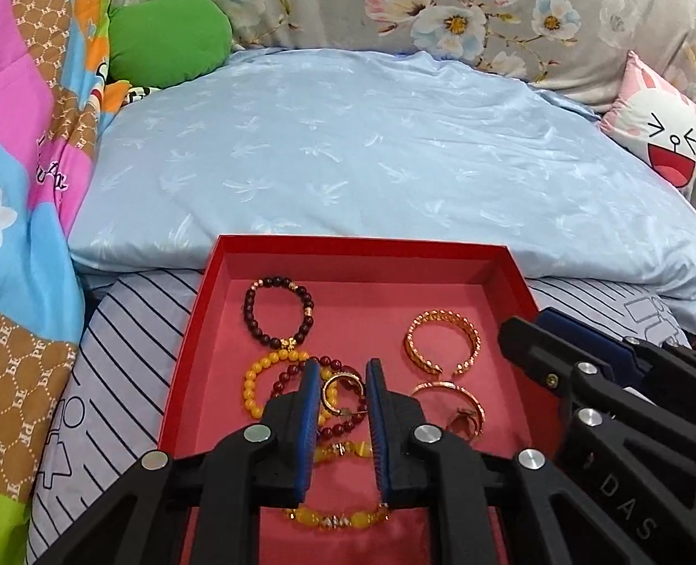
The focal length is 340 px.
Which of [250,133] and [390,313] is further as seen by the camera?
[250,133]

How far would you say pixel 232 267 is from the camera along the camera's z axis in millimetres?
268

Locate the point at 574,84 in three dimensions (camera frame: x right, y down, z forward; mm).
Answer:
(724, -626, 770)

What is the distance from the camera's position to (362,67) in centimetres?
70.3

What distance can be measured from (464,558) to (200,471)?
0.058 meters

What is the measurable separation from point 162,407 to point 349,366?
5.35 inches

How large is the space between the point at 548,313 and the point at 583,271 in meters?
0.234

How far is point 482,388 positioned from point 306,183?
9.65 inches

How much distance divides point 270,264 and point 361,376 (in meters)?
0.114

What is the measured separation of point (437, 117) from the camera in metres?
0.509

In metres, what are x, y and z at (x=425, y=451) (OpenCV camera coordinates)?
(0.018, 0.040, 0.072)

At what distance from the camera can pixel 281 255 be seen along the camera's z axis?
264 mm

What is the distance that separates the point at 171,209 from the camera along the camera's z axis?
278 mm

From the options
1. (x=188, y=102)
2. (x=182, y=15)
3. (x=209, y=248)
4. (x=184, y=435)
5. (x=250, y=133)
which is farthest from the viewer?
(x=182, y=15)

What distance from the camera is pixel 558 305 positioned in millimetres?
286

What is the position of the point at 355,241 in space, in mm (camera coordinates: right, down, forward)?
(6, -31, 258)

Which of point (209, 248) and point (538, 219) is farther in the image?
point (538, 219)

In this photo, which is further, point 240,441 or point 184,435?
point 184,435

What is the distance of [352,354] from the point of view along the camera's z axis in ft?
0.791

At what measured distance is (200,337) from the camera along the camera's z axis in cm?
20.9

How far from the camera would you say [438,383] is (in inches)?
8.88

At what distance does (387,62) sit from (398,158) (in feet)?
1.770

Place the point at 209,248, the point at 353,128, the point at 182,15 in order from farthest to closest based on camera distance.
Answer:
the point at 182,15, the point at 353,128, the point at 209,248
